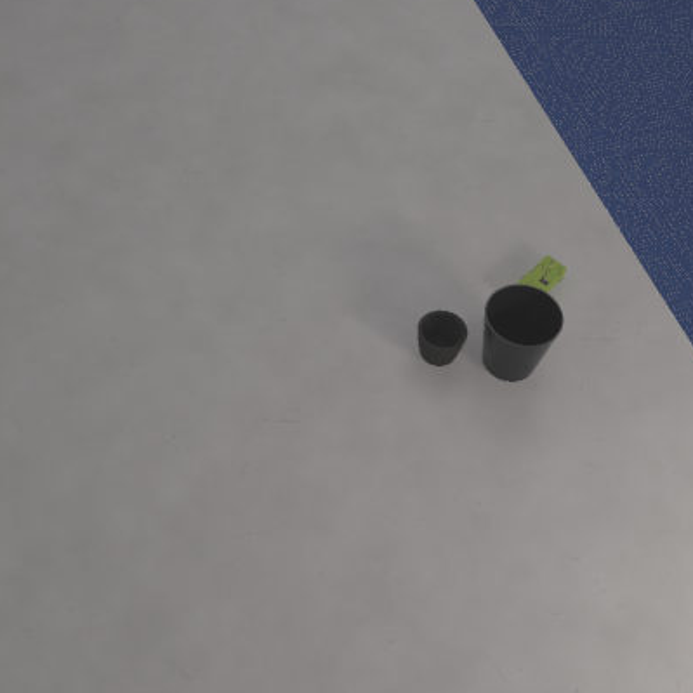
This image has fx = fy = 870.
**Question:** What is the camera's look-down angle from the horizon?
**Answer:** Approximately 55°

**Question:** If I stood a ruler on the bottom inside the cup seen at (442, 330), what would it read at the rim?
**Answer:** Approximately 35 mm

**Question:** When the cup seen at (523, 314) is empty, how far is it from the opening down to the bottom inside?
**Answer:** Approximately 72 mm

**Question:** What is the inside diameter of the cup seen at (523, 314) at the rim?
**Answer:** Approximately 77 mm

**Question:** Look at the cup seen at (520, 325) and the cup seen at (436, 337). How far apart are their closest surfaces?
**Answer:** Approximately 16 mm

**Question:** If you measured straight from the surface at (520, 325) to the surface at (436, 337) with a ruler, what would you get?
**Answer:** Approximately 92 mm

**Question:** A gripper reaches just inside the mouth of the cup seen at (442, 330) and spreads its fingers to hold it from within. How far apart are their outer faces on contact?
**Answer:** Approximately 44 mm

